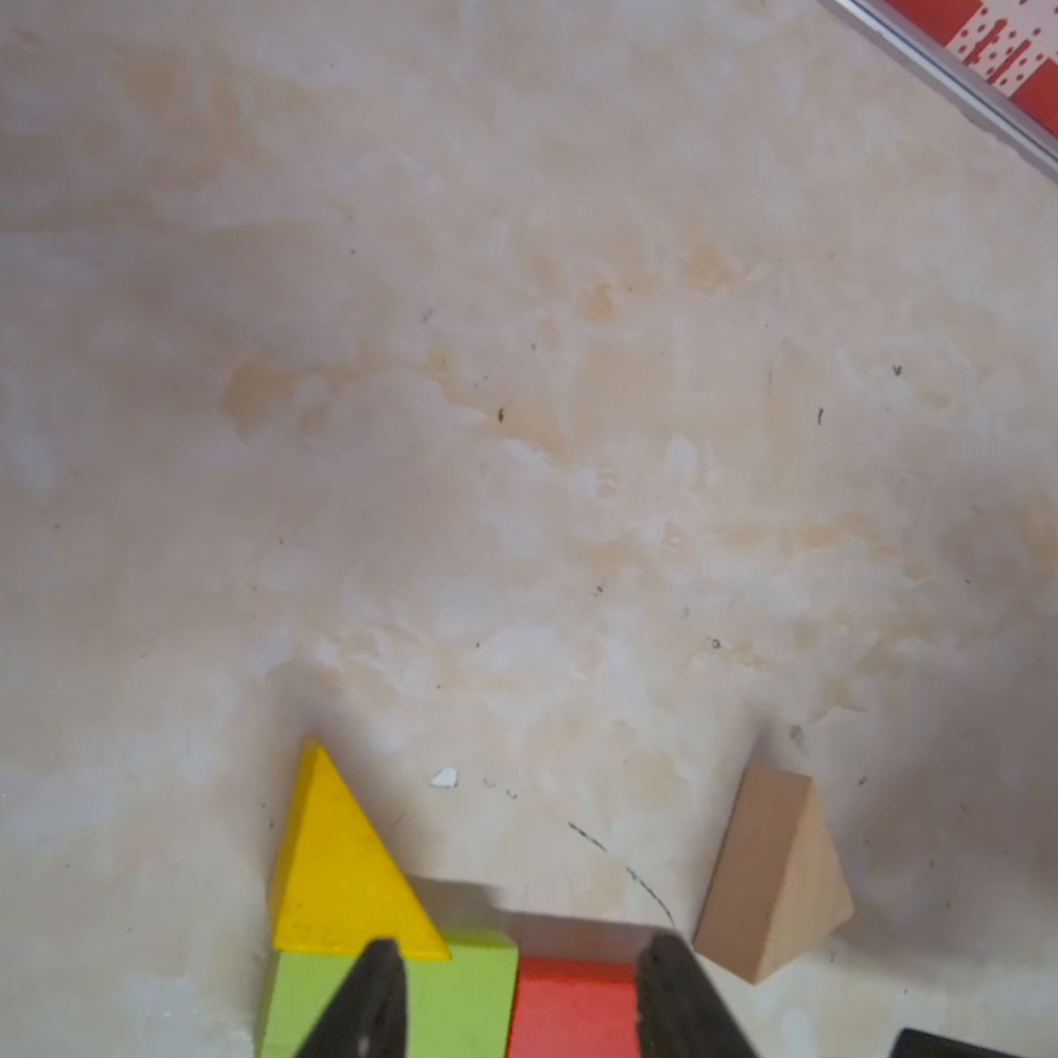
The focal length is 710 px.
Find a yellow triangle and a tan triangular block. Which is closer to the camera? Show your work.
Yellow triangle: at (343, 897), depth ≈ 15.7 cm
Tan triangular block: at (777, 902), depth ≈ 20.6 cm
Comparison: 15.7 < 20.6
Answer: yellow triangle
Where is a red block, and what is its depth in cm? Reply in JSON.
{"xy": [574, 1046], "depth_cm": 18.7}
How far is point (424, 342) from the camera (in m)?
0.21
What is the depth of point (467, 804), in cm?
19.9
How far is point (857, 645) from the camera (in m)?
0.26
